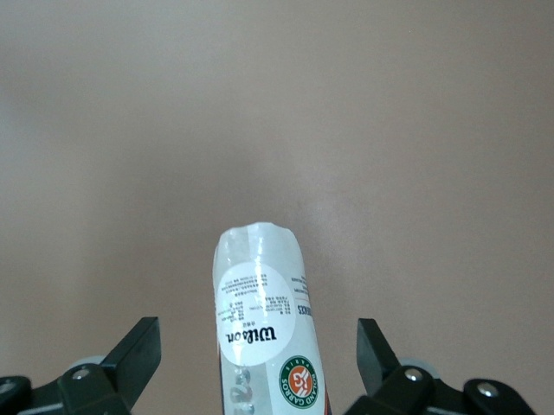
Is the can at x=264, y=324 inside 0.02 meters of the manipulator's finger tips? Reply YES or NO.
NO
